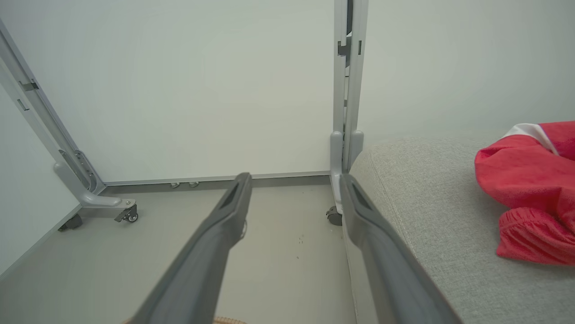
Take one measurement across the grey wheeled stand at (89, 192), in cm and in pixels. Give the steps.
True size ≈ 29.1 cm
Edge pixels: (58, 176), (137, 218)
Apparent size = sqrt((137 - 58)^2 + (218 - 176)^2) = 89 px
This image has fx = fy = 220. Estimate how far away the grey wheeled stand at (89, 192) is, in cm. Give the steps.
Depth = focal length * true size / apparent size = 220 * 29.1 / 89 = 71.9 cm
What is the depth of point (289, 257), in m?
0.63
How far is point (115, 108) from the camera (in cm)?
72.6
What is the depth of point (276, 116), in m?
0.72
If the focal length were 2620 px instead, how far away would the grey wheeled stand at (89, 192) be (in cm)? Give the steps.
Depth = focal length * true size / apparent size = 2620 * 29.1 / 89 = 856.7 cm
